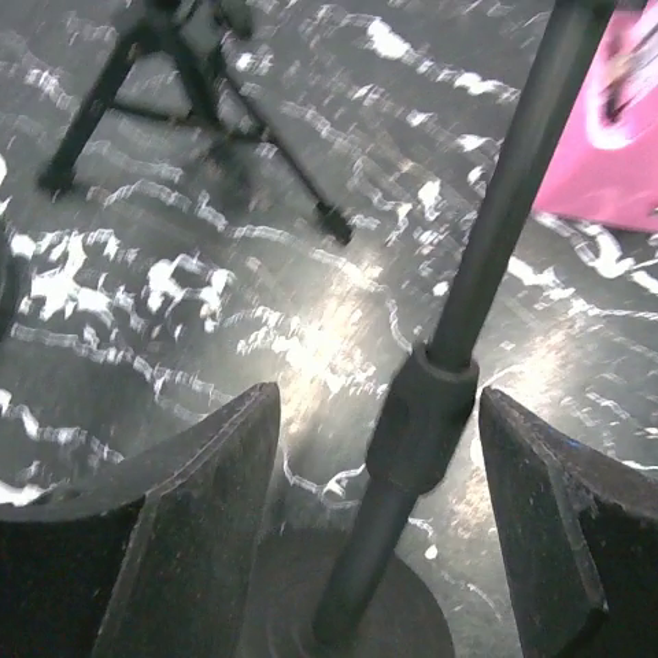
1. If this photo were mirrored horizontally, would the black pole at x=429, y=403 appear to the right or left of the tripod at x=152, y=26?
left
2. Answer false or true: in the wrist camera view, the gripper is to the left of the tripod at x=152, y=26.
false
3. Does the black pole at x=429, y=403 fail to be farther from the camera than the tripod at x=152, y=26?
yes
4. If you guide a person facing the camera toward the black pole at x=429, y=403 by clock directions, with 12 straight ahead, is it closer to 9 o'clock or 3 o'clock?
9 o'clock
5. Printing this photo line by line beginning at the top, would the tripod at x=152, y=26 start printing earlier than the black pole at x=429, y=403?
yes
